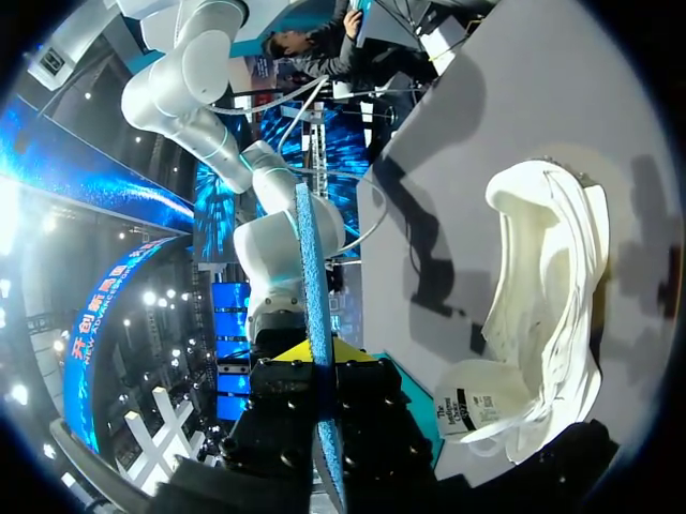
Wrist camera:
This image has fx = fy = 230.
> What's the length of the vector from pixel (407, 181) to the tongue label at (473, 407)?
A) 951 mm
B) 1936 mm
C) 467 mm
C)
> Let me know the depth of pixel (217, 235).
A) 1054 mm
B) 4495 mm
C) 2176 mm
C)
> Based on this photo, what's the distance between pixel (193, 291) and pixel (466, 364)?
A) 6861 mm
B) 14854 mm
A)
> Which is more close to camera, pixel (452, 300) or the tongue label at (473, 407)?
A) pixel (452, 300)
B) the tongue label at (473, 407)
B)
